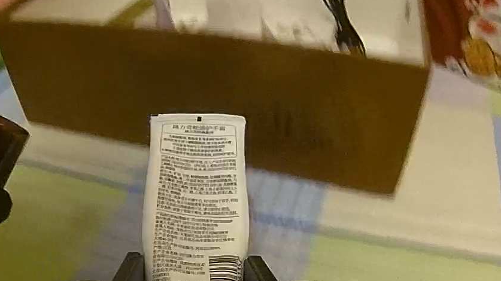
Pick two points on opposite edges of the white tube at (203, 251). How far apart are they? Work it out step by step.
True size ≈ 3.4 cm
Edges: (144, 249), (247, 253)
Size in pixels = √((247 − 144)² + (253 − 249)²) = 103 px
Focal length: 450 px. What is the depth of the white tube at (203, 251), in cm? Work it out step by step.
Depth = focal length × true size / size in pixels = 450 × 3.4 / 103 = 14.9 cm
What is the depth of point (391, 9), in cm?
43.8
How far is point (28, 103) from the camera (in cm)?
39.8
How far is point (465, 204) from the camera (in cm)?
30.0
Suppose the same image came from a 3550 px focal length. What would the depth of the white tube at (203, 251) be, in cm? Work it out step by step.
Depth = focal length × true size / size in pixels = 3550 × 3.4 / 103 = 117.2 cm
